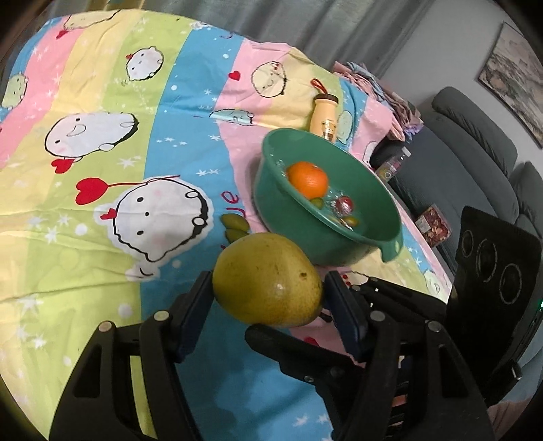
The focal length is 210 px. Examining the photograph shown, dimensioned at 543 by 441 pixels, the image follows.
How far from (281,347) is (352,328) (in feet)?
0.11

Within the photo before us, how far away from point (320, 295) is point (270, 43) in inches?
20.12

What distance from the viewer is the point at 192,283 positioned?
0.16m

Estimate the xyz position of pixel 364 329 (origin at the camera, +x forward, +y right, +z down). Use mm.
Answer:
(69, 36, 43)

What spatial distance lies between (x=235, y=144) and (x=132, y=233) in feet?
0.74

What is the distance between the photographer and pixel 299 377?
7.6cm

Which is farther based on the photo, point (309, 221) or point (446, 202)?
point (446, 202)

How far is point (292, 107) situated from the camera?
45.7 centimetres

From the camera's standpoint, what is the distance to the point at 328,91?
480 millimetres

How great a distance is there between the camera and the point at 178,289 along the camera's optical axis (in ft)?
0.49

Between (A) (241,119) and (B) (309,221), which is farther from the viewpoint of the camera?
(A) (241,119)

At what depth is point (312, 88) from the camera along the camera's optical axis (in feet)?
1.49

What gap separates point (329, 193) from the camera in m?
0.33

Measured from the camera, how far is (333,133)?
0.46m

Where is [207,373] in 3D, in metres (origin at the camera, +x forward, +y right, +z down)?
(0.115, -0.047, 0.109)

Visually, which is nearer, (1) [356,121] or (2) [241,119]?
(2) [241,119]

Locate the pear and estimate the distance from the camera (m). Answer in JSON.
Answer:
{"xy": [268, 280], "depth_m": 0.093}

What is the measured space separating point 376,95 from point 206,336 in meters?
0.82
